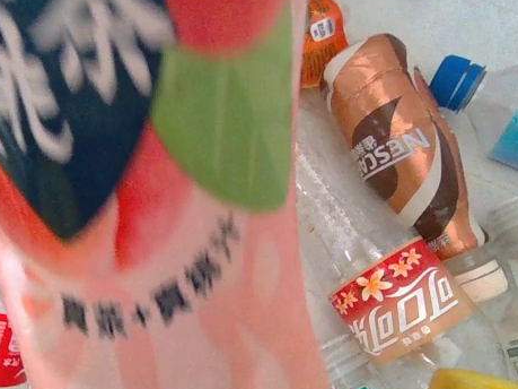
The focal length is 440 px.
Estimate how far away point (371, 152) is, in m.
0.257
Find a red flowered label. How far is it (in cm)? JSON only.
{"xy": [406, 299], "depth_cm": 21.8}
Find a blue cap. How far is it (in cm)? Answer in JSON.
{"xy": [457, 78], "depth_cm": 26.6}
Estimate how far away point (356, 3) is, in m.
0.342
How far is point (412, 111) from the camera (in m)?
0.247
